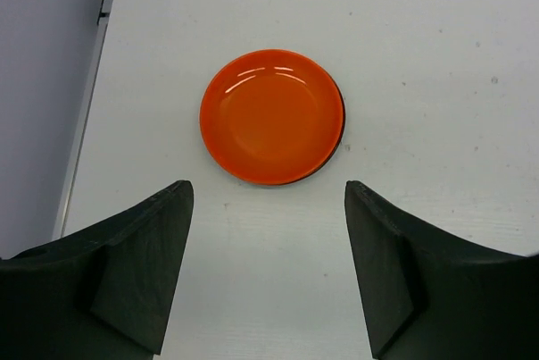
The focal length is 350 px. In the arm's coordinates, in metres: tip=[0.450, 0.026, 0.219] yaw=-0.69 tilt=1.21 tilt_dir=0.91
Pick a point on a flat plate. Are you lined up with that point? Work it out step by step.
Flat plate: at (271, 116)
Going straight down, the gripper lands at: (293, 234)
Gap right in the image ≈ -0.021 m
Gap up in the image ≈ 0.123 m
Image right, in the arm's axes = (cos(yaw), sin(yaw)) = (cos(-0.69), sin(-0.69)) = (0.771, -0.637)
Image up, in the arm's axes = (-sin(yaw), cos(yaw)) = (0.637, 0.771)
Move = gap right · image right + gap up · image up = -0.021 · (0.771, -0.637) + 0.123 · (0.637, 0.771) = (0.062, 0.108) m
New position = tip + move = (0.450, 0.026) + (0.062, 0.108) = (0.512, 0.134) m
Distance to move = √(0.062² + 0.108²) = 0.125 m
Lined up (within 0.02 m)? 0.125 ≥ 0.02, so no
